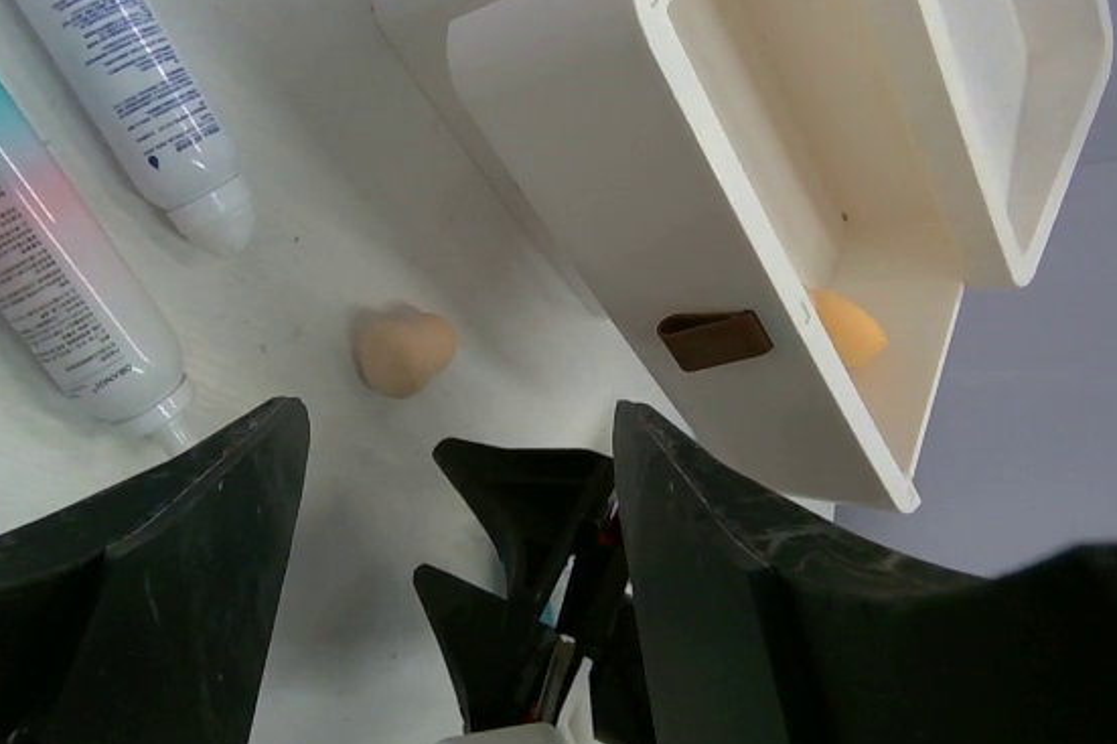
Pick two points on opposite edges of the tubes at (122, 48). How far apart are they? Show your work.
Actual span ≈ 4.1 cm
Edge pixels: (67, 82), (161, 26)
Span in pixels = √((161 - 67)² + (82 - 26)²) = 109 px
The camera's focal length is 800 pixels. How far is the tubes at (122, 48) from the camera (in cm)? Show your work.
Depth = focal length × actual span / span in pixels = 800 × 4.1 / 109 = 30.1 cm
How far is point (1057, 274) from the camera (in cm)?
82.4
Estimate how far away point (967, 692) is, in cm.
4.4
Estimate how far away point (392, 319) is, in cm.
42.2
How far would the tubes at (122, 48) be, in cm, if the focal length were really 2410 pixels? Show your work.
Depth = focal length × actual span / span in pixels = 2410 × 4.1 / 109 = 90.7 cm
